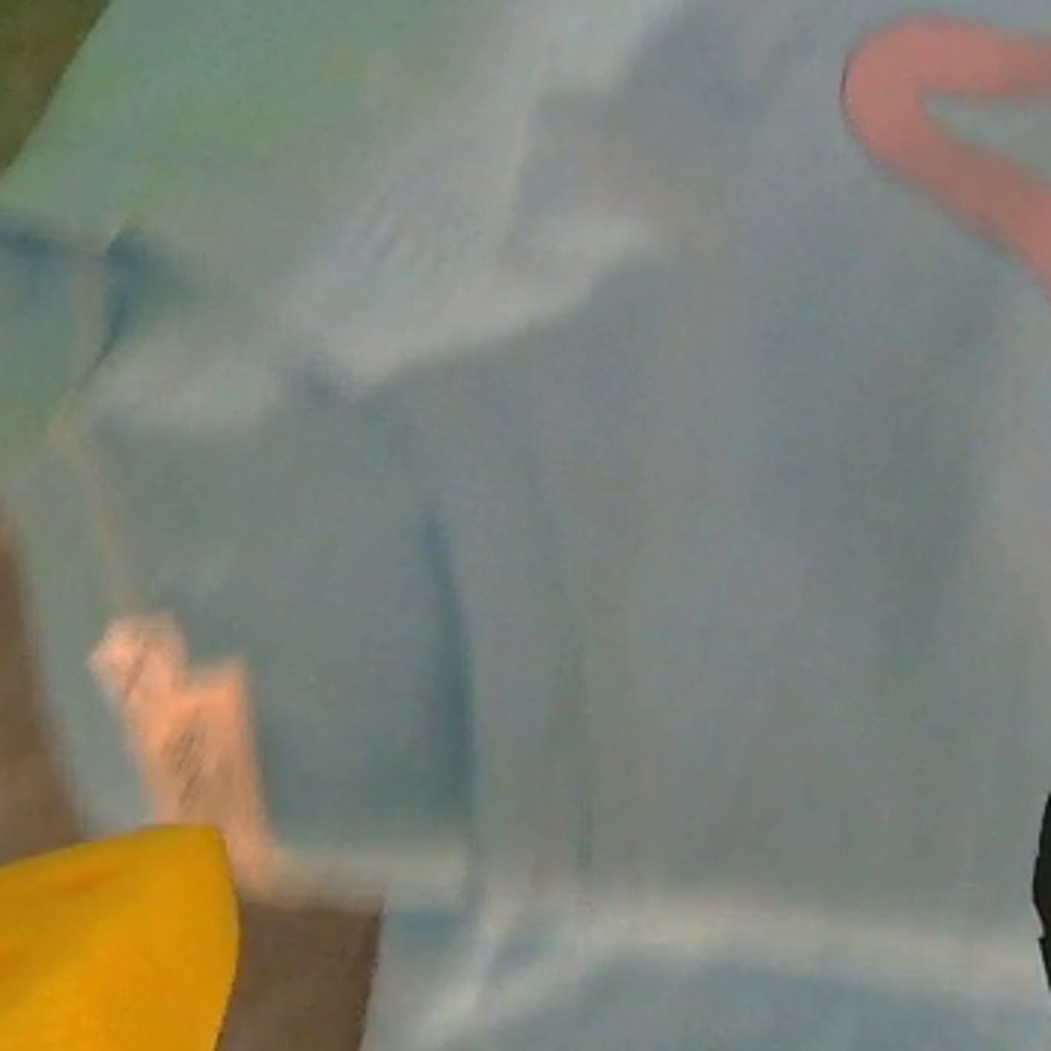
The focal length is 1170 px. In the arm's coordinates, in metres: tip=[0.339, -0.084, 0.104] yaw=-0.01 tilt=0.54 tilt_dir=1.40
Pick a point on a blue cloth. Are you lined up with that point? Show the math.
Blue cloth: pixel (662, 593)
Going straight down, the gripper lands at: (581, 685)
Gap right in the picture: about 0.013 m
Gap up in the picture: about 0.014 m
Picture right, in the arm's axes = (cos(yaw), sin(yaw)) = (cos(-0.01), sin(-0.01)) = (1.000, -0.010)
Picture up, in the arm's axes = (-sin(yaw), cos(yaw)) = (0.010, 1.000)
Move = gap right * picture right + gap up * picture up = 0.013 * (1.000, -0.010) + 0.014 * (0.010, 1.000) = (0.013, 0.014) m
Goal = tip + move = (0.339, -0.084) + (0.013, 0.014) = (0.352, -0.070) m
Length of the move = sqrt(0.013^2 + 0.014^2) = 0.019 m
Lined up (within 0.02 m)? 0.019 < 0.02, so yes
